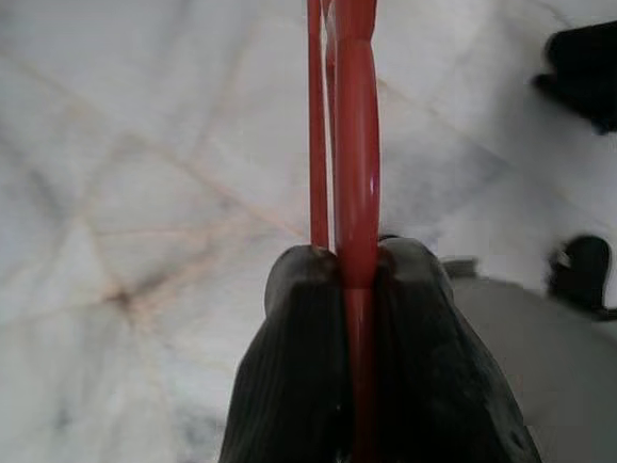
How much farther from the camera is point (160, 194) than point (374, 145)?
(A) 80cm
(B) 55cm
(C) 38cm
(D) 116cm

(B)

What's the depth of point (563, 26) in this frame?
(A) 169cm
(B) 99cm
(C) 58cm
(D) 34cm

(C)

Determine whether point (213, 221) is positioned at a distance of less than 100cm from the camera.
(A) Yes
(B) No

(A)

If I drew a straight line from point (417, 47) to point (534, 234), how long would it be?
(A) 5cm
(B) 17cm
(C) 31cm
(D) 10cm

(C)

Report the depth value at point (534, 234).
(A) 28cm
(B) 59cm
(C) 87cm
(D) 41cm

(B)

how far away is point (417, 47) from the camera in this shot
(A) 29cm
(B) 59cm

(B)

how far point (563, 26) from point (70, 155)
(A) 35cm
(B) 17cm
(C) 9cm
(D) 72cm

(D)

